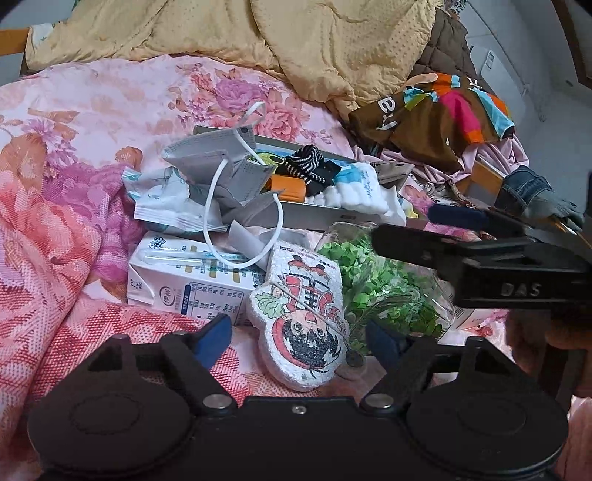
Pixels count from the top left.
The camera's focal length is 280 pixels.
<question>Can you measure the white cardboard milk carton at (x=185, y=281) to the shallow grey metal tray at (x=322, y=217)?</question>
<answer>Straight line: 19.7 centimeters.</answer>
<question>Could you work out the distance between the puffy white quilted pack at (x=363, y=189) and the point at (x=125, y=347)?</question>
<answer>Looks like 31.6 centimeters.</answer>
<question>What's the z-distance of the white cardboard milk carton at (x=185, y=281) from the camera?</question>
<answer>The depth is 15.6 centimeters.</answer>
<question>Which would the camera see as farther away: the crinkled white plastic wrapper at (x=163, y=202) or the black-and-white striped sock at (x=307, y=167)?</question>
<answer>The black-and-white striped sock is the more distant one.</answer>
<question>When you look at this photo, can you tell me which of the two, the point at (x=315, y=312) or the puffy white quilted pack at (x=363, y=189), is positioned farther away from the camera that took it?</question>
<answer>That's the puffy white quilted pack at (x=363, y=189).</answer>
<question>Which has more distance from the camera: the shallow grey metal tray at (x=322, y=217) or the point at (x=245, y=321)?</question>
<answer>The shallow grey metal tray at (x=322, y=217) sits farther back.</answer>
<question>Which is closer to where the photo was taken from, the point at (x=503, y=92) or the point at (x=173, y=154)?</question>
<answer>I'd say the point at (x=173, y=154).</answer>
